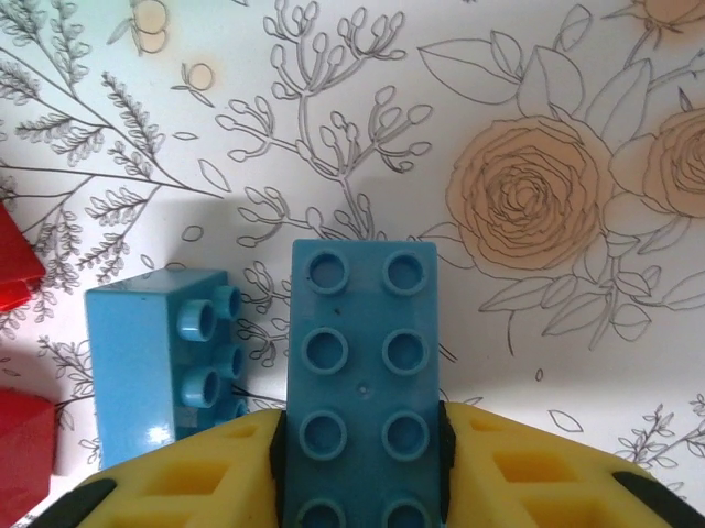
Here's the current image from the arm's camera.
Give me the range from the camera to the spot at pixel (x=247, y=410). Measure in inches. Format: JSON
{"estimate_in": 4.9}

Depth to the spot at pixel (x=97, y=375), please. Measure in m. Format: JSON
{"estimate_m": 0.093}

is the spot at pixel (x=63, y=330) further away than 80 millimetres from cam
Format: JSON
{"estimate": true}

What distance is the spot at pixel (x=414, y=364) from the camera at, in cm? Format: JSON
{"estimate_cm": 8.9}

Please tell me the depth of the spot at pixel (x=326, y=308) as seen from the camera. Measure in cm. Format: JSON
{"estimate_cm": 9.1}

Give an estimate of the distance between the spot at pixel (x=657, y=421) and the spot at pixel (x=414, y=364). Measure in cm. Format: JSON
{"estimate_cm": 7.3}

